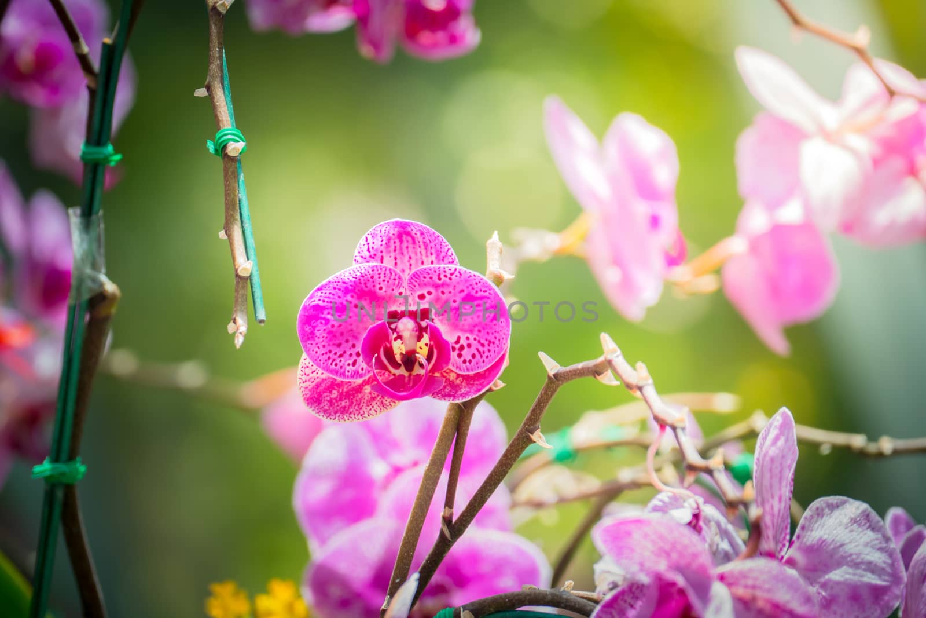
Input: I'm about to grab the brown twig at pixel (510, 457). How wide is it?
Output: about 5 mm
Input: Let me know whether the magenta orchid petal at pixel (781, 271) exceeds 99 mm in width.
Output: no
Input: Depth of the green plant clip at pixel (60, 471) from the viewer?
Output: about 329 mm
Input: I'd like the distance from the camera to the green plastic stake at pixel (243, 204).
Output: about 315 mm
